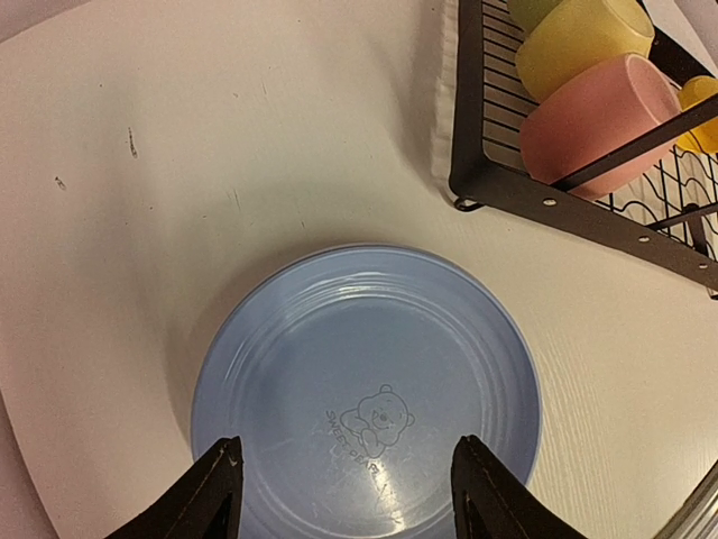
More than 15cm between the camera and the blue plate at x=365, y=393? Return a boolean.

True

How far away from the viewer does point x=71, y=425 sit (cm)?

19.1cm

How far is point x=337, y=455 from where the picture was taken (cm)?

19.5cm

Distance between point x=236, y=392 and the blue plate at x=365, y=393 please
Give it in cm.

7.1cm

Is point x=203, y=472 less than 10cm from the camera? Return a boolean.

True

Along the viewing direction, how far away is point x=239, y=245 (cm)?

23.2cm

